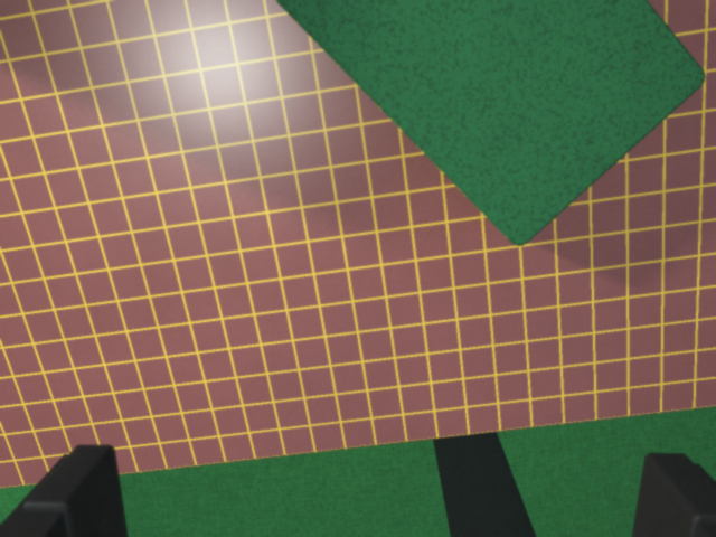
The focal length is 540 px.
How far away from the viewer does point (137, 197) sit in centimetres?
19.6

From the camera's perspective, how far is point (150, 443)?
0.226 metres

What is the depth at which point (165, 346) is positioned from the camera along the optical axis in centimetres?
21.3

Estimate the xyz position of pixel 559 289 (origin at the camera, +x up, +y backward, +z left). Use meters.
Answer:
(-0.008, -0.202, -0.075)

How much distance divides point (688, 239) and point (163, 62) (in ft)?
0.636

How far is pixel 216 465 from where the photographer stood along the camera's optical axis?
39.56 inches

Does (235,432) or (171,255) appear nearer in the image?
(171,255)

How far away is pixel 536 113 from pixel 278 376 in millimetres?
134

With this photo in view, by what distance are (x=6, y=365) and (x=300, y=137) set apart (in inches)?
5.89

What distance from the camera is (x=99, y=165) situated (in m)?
0.193

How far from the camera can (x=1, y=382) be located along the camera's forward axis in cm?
21.9

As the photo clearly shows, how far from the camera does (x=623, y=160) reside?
18.8 centimetres

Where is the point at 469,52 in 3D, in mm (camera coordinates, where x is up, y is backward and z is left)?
(62, -157, -32)

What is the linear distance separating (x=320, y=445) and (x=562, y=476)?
0.914m

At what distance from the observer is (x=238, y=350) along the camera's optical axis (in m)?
0.213

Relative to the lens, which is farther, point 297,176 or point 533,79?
point 297,176

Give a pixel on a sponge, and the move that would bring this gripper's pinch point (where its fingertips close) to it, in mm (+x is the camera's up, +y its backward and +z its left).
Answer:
[511,88], offset (101, -44, -41)
